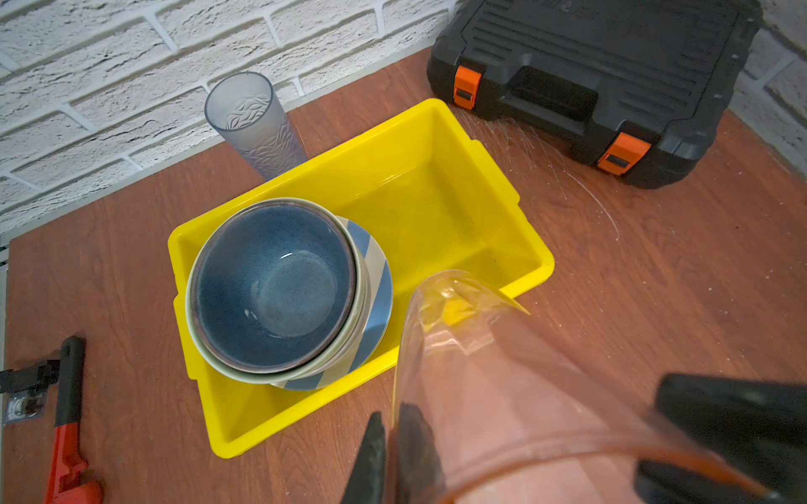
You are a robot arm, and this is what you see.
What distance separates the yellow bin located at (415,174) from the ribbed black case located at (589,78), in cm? 25.2cm
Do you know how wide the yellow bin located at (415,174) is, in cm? 25.1cm
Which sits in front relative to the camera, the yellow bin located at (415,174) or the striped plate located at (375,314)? the striped plate
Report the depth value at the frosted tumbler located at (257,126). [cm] 33.0cm
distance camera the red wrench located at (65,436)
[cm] 35.3cm
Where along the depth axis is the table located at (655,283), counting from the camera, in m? 0.362m
